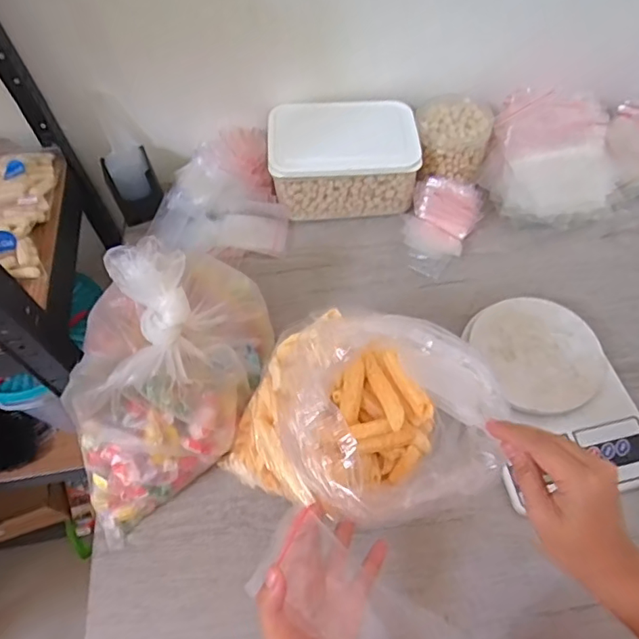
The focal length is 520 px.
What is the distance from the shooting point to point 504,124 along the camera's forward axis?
67.9cm

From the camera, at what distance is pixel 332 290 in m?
0.650

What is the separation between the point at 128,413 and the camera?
46.0 cm

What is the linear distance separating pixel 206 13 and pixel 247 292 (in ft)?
1.074

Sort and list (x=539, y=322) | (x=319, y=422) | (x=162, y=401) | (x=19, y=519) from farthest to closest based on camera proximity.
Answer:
1. (x=19, y=519)
2. (x=539, y=322)
3. (x=162, y=401)
4. (x=319, y=422)

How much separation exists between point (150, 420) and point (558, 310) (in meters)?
0.442

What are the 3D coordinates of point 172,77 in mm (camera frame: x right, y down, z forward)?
(-185, -304, 649)

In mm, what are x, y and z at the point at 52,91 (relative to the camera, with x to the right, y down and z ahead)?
(-320, -273, 621)

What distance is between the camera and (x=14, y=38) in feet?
1.853

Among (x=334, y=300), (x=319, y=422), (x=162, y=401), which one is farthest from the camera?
(x=334, y=300)

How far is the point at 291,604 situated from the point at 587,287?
1.646ft

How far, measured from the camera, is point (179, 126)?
2.292 ft

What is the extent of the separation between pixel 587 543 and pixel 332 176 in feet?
1.561

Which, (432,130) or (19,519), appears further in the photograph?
(19,519)

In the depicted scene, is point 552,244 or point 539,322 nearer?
point 539,322

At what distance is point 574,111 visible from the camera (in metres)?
0.654

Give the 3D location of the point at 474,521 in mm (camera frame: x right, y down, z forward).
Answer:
(149, 193, 495)

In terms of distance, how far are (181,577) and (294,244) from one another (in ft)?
1.347

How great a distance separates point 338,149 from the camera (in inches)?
25.70

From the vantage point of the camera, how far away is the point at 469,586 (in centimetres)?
46.2

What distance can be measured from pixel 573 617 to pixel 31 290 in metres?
0.595

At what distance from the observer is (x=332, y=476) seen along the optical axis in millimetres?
362

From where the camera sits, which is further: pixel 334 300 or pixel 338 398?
pixel 334 300
